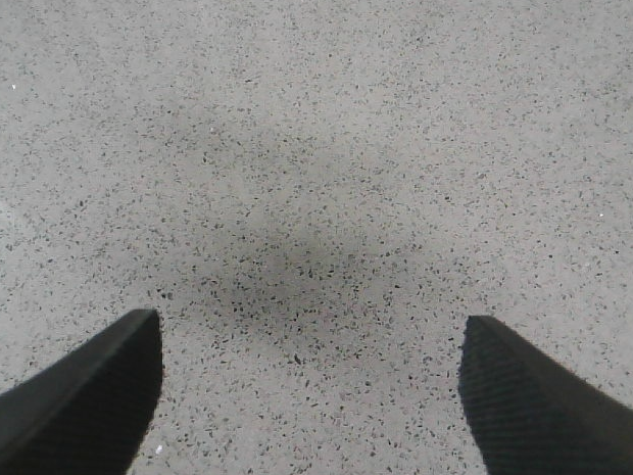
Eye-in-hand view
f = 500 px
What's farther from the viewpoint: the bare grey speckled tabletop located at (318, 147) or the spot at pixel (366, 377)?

the bare grey speckled tabletop located at (318, 147)

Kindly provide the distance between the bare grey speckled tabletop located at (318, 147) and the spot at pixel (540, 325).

17.4cm

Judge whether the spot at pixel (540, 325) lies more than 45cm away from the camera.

no

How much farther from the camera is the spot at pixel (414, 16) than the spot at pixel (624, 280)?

8.2cm

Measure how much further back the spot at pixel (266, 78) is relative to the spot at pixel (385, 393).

8.4cm

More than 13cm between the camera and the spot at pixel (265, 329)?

yes

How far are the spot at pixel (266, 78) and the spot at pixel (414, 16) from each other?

12.5cm

